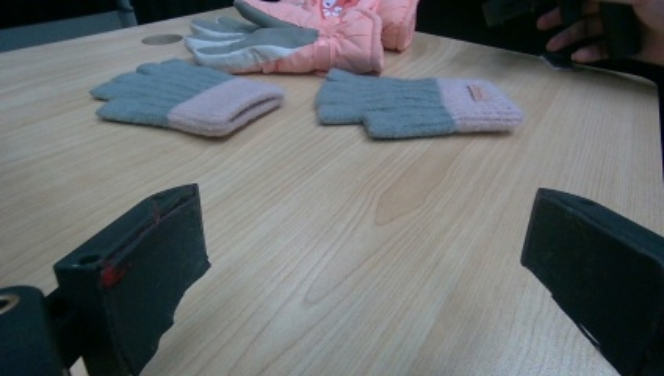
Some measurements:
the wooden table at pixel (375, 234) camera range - 17.5 centimeters
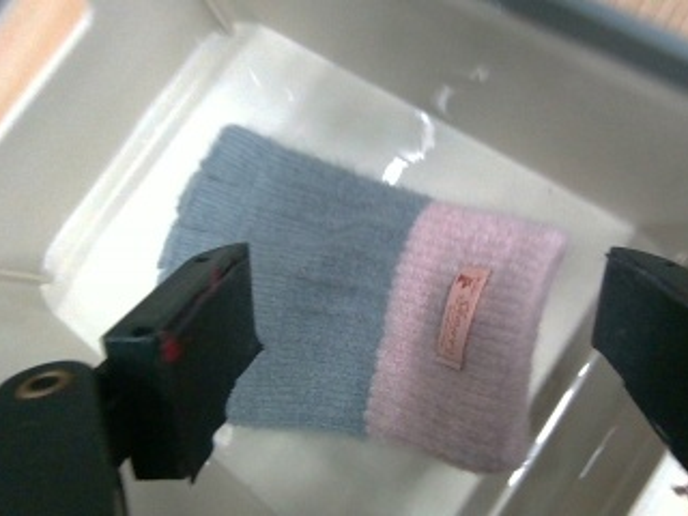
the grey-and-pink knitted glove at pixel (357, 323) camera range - 17.9 centimeters
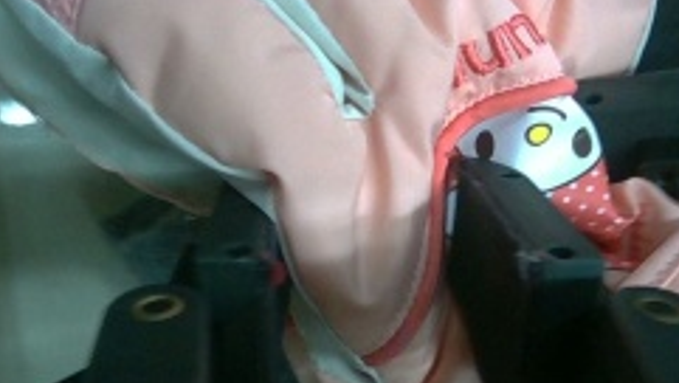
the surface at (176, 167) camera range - 9.4 centimeters
